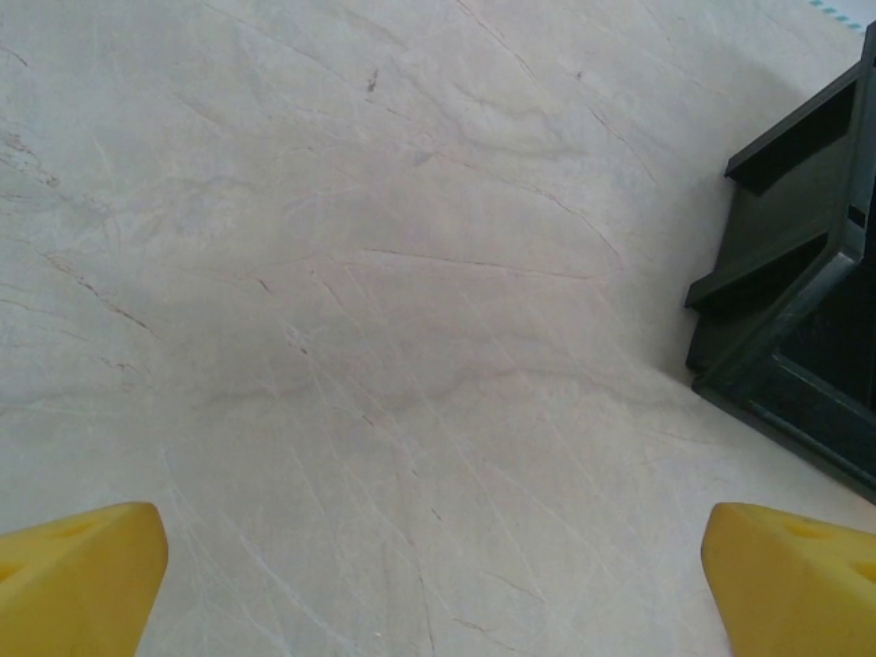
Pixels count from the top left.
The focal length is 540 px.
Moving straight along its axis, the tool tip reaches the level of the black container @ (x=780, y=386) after 4 inches.
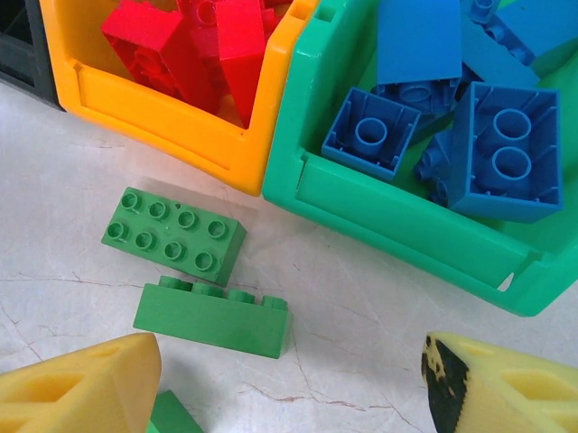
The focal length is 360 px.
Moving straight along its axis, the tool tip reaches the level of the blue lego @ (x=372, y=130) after 3 inches.
